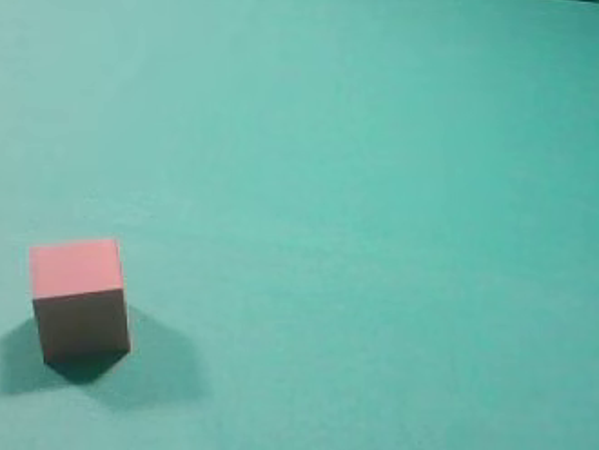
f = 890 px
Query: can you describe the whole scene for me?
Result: a single cube with a pink top and a darker, brownish front side sits towards the lower left. the rest of the view is mostly an empty teal-green surface. soft shadows fall on both sides of the cube.
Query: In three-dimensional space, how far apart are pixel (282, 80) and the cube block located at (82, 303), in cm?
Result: ~24.5 cm.
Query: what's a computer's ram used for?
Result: it temporarily holds the data and programs the computer is using so they can be reached quickly.
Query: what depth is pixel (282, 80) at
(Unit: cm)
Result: ~52.7 cm.
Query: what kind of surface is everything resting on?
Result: a plain teal-green surface
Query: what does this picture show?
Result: a small cube with a pink top sits on a plain teal-green surface, casting soft shadows around it.
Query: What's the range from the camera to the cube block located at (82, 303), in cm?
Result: ~31.9 cm.
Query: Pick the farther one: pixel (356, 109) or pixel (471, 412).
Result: Pixel (356, 109).
